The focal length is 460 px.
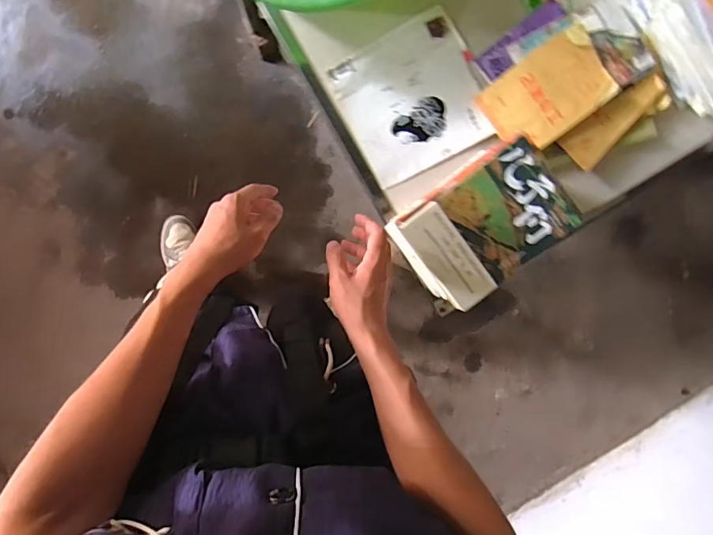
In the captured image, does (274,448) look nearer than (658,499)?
Yes

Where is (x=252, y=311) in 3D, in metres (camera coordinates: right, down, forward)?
(-0.135, 0.057, 0.589)

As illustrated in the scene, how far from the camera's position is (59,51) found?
1.169 metres

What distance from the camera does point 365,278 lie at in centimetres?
47.3

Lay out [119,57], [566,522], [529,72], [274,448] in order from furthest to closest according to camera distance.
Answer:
[566,522]
[119,57]
[529,72]
[274,448]

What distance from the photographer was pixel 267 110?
124.6 cm

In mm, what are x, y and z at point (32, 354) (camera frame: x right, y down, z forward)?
(-913, 246, 1283)

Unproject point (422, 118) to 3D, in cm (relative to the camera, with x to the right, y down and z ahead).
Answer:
(10.4, -23.4, 71.5)

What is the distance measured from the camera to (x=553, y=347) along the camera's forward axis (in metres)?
1.404

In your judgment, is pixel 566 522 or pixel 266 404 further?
pixel 566 522

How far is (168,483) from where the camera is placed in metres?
0.340

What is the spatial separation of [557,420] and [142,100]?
5.015ft

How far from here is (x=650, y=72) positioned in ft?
2.299

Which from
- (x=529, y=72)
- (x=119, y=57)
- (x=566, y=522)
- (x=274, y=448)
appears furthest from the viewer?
(x=566, y=522)

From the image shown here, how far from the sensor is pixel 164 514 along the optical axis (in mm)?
310

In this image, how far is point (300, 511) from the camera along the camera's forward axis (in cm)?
27.2

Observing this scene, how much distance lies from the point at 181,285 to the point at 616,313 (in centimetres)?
137.6

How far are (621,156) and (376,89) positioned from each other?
0.417m

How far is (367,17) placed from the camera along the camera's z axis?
0.685 metres

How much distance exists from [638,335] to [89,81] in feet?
5.706

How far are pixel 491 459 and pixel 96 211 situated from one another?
1.362m

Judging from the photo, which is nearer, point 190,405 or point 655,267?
point 190,405

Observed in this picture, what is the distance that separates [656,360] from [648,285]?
0.245m
